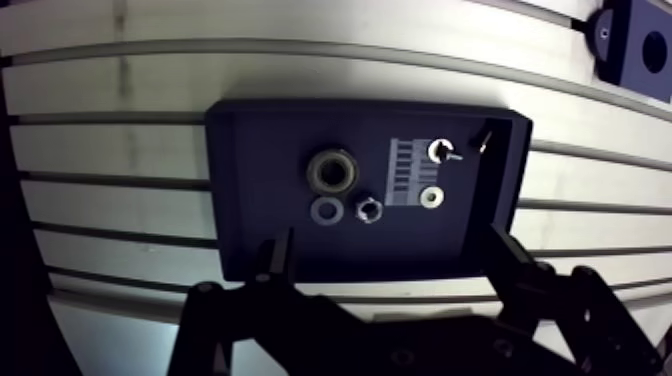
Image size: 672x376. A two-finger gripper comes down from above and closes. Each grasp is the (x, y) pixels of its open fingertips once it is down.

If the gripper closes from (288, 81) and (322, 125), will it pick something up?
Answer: Yes

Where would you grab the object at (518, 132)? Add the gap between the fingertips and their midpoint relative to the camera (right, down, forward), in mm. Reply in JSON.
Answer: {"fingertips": [[375, 125], [377, 85]], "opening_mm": 26, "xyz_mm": [35, -55, 238]}

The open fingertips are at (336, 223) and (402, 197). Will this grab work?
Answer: Yes

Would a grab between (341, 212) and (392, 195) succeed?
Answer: Yes

